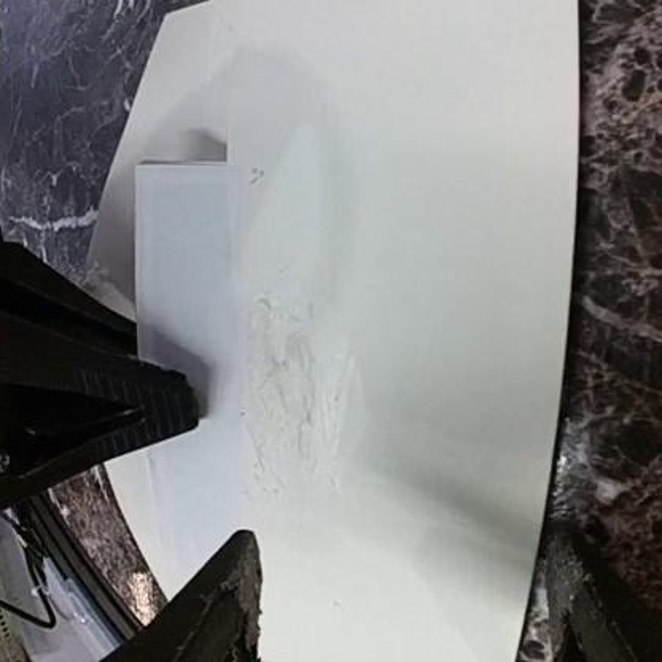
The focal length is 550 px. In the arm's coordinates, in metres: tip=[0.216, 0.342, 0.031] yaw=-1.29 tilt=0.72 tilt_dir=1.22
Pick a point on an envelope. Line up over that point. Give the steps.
Envelope: pixel (341, 193)
Going straight down, the gripper lands at: (455, 521)
Gap right in the image ≈ -0.029 m
Gap up in the image ≈ 0.070 m
Image right, in the arm's axes = (cos(yaw), sin(yaw)) = (cos(-1.29), sin(-1.29)) = (0.277, -0.961)
Image up, in the arm's axes = (-sin(yaw), cos(yaw)) = (0.961, 0.277)
Move = gap right · image right + gap up · image up = -0.029 · (0.277, -0.961) + 0.070 · (0.961, 0.277) = (0.059, 0.047) m
Goal = tip + move = (0.216, 0.342) + (0.059, 0.047) = (0.275, 0.389) m
Length of the move = √(0.059² + 0.047²) = 0.075 m
Lined up already (within 0.02 m)? 0.075 ≥ 0.02, so no
